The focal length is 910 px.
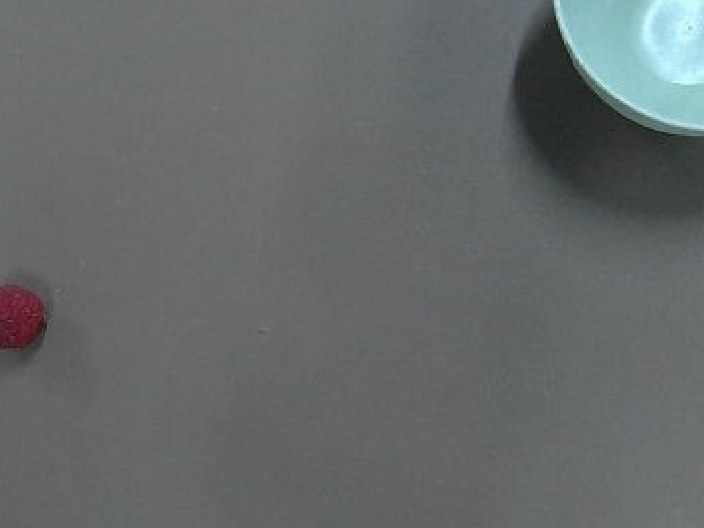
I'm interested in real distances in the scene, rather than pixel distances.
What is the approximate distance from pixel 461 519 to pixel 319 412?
8.2 cm

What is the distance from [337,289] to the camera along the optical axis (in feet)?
1.447

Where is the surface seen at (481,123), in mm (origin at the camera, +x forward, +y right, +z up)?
(446, 62, 67)

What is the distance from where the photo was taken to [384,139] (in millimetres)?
451

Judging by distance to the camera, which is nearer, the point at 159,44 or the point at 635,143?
the point at 635,143

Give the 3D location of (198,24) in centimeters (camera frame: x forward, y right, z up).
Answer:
(47.5, -7.9, 12.3)

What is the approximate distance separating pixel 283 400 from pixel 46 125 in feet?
0.630

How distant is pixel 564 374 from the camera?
1.375 feet

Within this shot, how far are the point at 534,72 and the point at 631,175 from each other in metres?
0.068

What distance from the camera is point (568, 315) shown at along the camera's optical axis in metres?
0.424

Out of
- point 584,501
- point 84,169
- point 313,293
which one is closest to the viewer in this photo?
point 584,501

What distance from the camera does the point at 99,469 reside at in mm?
441

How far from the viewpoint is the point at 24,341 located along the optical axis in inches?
17.40

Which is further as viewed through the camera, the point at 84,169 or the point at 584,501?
the point at 84,169

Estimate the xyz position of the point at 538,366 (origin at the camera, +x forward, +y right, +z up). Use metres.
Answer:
(0.421, 0.086, -0.047)

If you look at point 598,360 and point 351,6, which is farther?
point 351,6

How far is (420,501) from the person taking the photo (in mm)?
418

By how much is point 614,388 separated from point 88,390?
253 millimetres

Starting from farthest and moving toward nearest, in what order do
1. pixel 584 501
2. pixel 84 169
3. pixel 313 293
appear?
pixel 84 169 > pixel 313 293 > pixel 584 501

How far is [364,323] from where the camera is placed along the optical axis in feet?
1.431

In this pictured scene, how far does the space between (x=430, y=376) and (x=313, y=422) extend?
5.9 cm

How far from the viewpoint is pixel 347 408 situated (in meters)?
0.430

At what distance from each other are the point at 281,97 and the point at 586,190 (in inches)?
6.11
